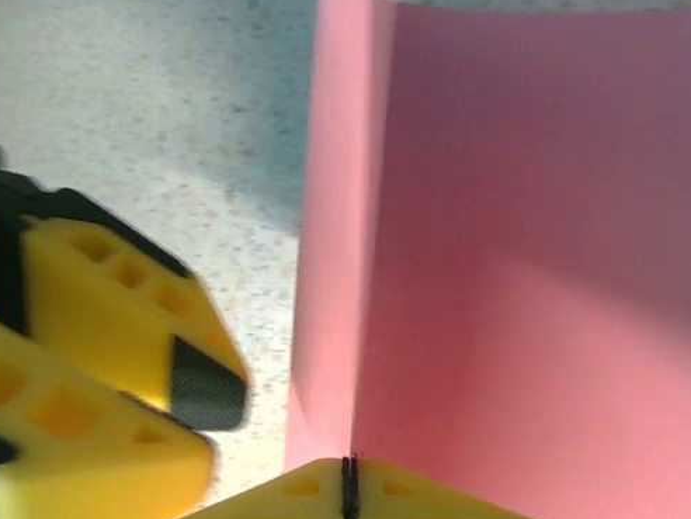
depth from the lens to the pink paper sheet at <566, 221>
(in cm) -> 12.7
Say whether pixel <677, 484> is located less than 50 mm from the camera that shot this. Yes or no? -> no
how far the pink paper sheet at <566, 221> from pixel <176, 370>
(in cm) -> 9.7
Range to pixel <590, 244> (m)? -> 0.124
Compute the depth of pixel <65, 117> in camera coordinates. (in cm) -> 35.8
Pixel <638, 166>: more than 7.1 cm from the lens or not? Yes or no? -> yes
